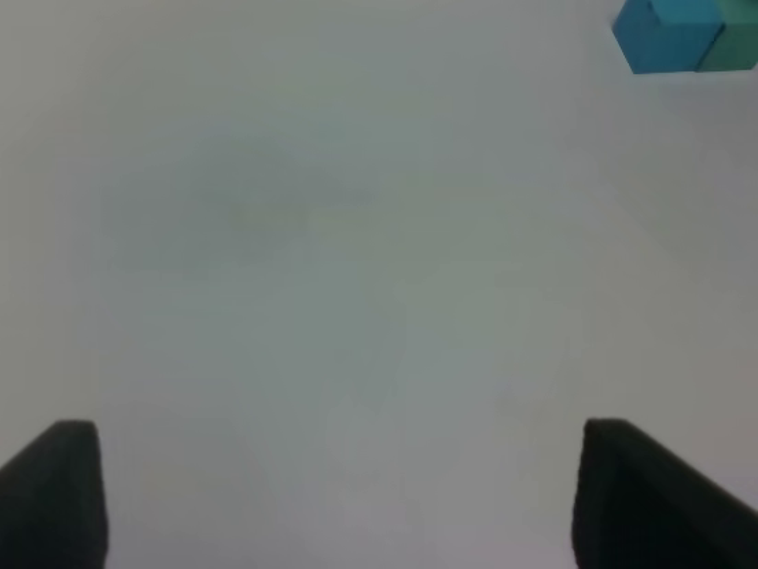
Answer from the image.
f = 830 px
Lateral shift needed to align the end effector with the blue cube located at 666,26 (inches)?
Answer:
Right 7 in.
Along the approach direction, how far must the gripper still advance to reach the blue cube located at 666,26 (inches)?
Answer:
14 in.
